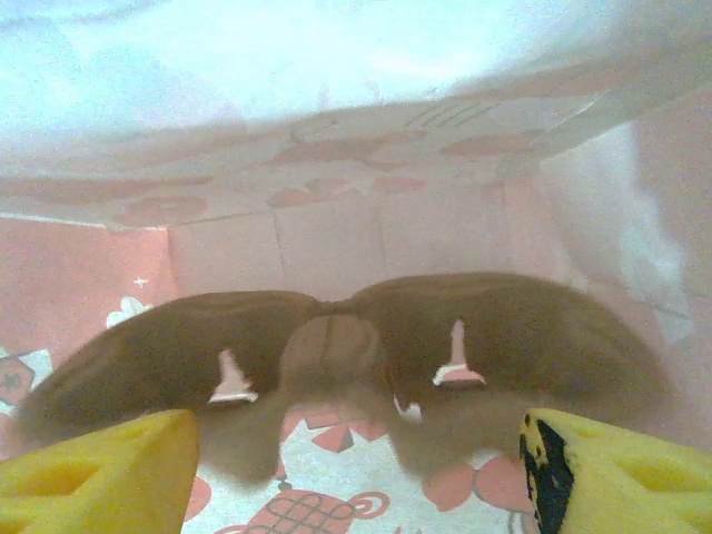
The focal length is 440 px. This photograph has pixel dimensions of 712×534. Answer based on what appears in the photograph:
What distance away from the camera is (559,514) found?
78 mm

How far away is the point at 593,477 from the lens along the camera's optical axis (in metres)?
0.067

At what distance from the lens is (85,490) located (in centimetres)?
6.2

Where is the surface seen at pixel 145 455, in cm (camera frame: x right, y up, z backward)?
(-3.5, -3.2, -7.3)

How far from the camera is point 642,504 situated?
0.057 metres

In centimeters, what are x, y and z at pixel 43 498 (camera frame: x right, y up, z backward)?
(-4.3, -3.2, -6.0)

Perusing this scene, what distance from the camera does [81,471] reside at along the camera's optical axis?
71 mm

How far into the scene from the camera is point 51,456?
71 mm

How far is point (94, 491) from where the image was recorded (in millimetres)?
62

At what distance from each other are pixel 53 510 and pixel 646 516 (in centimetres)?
7.7

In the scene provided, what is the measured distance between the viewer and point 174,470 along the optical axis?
0.276ft

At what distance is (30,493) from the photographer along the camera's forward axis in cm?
6.6

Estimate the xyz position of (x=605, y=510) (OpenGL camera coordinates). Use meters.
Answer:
(0.038, -0.036, -0.064)
